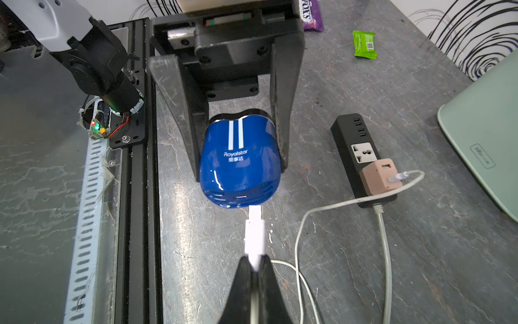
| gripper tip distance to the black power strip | 11.3 inches |
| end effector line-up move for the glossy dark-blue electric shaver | Left: 0.4 inches and up: 1.6 inches |
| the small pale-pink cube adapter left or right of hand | Right |
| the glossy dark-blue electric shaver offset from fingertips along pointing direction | 1.4 inches |
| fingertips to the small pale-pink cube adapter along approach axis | 6.1 inches |
